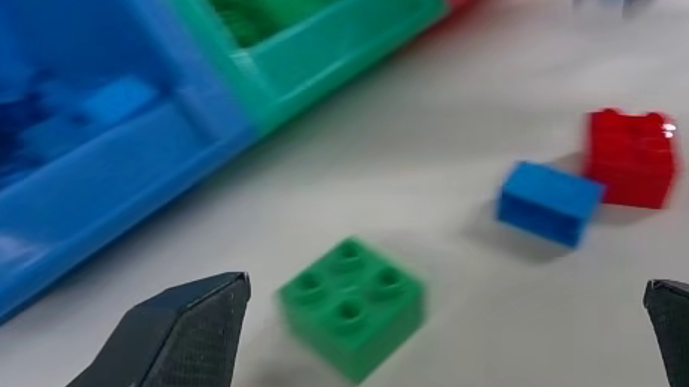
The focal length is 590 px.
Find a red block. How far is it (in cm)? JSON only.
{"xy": [631, 148], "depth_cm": 21.2}
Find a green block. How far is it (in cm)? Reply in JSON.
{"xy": [351, 305], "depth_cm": 17.2}
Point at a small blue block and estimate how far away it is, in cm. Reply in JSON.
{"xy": [550, 203], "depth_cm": 20.2}
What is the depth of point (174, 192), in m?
0.20
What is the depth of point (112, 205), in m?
0.18
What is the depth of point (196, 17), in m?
0.20
